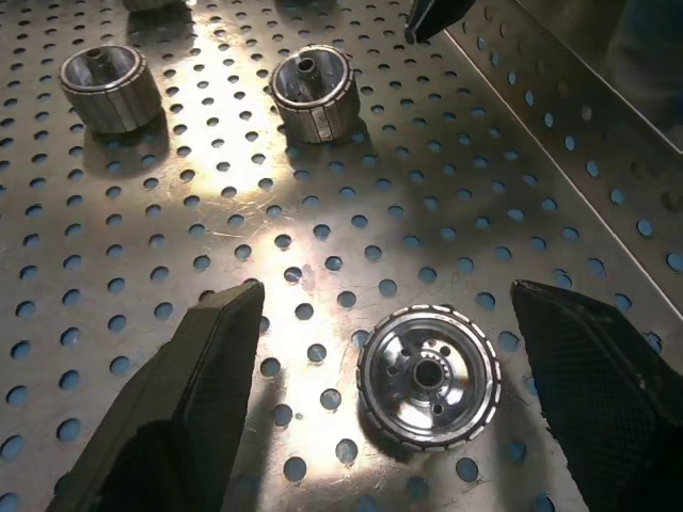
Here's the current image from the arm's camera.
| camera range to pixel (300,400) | 12.4 cm |
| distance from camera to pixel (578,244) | 15.2 cm |
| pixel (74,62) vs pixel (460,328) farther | pixel (74,62) |
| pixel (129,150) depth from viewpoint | 18.2 cm |
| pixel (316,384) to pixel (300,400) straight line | 0.7 cm |
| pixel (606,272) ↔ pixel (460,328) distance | 6.7 cm |
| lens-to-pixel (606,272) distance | 14.5 cm |
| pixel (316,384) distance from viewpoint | 12.6 cm |
